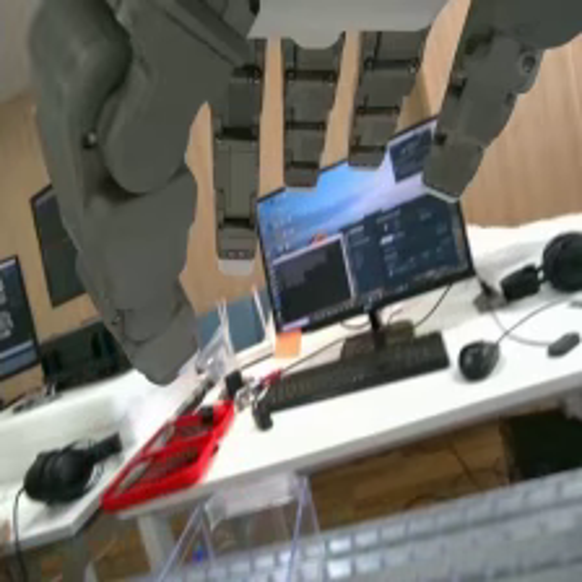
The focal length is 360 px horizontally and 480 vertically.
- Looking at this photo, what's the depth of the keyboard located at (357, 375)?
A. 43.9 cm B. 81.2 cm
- B. 81.2 cm
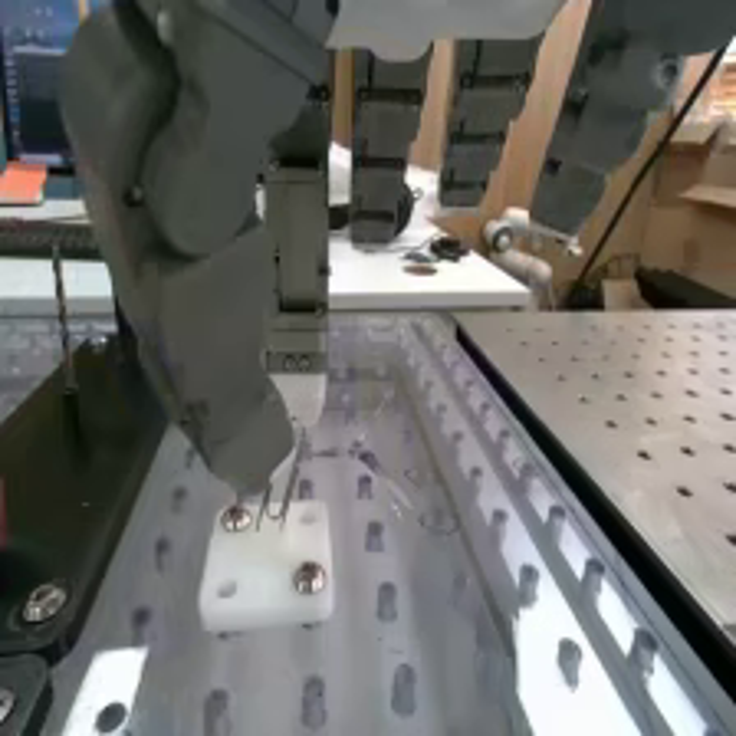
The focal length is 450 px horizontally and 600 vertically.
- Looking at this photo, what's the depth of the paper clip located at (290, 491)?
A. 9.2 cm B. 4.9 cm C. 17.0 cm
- C. 17.0 cm
